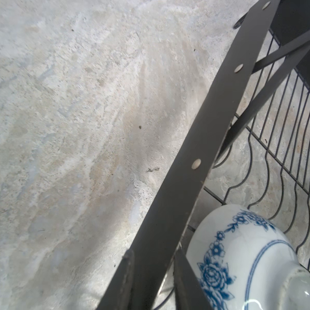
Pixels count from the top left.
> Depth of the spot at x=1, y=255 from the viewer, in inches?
4.5 inches
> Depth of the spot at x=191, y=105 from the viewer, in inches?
7.9 inches
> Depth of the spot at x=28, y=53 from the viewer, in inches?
5.3 inches
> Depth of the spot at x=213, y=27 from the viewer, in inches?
9.0 inches
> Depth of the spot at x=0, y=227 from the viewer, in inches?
4.6 inches
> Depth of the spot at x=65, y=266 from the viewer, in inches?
5.1 inches
